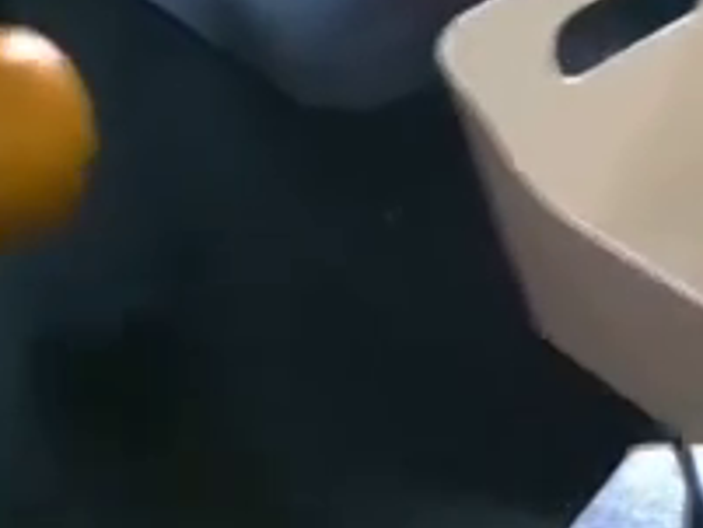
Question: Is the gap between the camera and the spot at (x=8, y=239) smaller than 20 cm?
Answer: no

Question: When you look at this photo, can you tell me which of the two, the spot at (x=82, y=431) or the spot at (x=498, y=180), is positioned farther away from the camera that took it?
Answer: spot at (x=82, y=431)

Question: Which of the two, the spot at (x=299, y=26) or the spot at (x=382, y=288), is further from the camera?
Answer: spot at (x=299, y=26)

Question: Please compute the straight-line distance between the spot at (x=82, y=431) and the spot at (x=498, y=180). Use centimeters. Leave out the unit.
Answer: 13.1

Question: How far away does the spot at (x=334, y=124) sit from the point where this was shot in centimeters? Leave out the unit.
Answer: 40.4

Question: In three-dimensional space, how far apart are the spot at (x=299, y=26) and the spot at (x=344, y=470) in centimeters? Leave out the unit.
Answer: 16.4

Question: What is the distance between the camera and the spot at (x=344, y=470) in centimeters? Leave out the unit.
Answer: 28.0

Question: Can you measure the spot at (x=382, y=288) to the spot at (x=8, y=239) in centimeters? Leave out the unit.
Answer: 9.8

